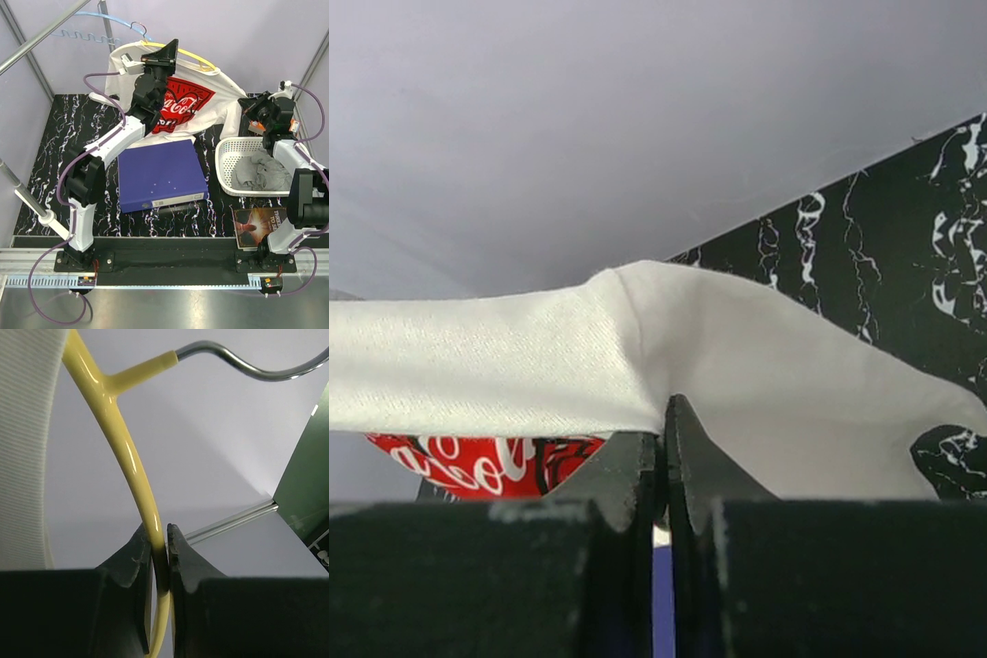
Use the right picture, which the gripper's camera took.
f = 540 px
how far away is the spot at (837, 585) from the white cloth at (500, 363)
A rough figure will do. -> About 11 cm
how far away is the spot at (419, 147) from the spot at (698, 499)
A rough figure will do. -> About 49 cm
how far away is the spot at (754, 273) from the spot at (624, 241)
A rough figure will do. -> About 16 cm
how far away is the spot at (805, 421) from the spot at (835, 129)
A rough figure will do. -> About 30 cm
